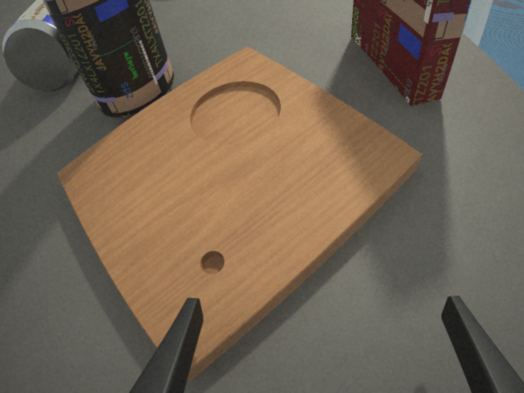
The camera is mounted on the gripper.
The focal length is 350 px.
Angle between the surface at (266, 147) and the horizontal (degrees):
0
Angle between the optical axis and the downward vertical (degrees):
33
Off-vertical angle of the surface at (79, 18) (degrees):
0
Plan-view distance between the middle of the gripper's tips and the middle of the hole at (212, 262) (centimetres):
5
